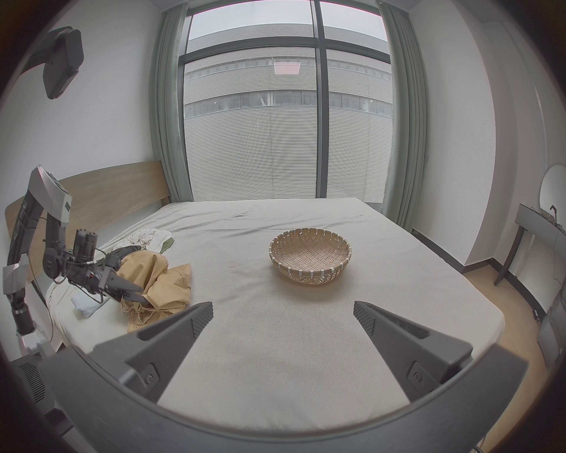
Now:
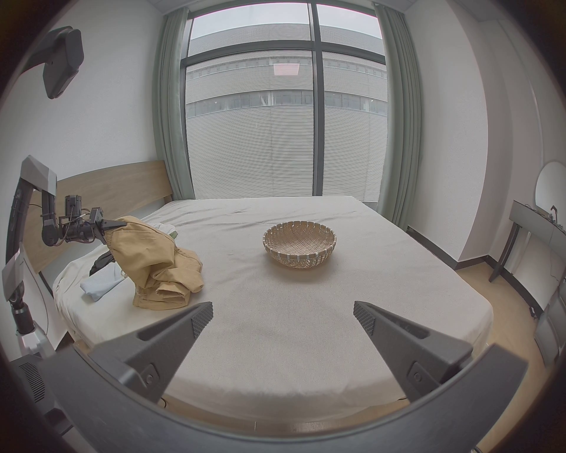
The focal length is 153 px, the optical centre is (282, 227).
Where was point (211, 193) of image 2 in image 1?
[210, 195]
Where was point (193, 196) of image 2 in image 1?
[191, 198]
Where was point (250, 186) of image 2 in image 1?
[251, 188]
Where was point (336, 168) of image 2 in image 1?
[337, 169]
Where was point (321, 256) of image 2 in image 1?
[337, 271]
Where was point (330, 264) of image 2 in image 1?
[344, 278]
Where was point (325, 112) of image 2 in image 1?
[329, 112]
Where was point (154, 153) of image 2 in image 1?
[150, 154]
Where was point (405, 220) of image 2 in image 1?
[409, 222]
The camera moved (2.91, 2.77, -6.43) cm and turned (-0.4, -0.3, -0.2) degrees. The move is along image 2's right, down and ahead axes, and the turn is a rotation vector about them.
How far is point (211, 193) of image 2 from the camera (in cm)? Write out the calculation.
Match in image 1: (210, 195)
Lens distortion: small
Without the rotation = (210, 195) rotated by (0.4, 0.3, 0.2) degrees = (211, 194)
Disparity in y = 194 - 193 = 1 px, too small to triangulate
Depth ~ 159.0 cm
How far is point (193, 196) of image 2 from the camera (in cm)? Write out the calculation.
Match in image 1: (191, 198)
Lens distortion: too large to triangulate
Depth ~ 152.0 cm
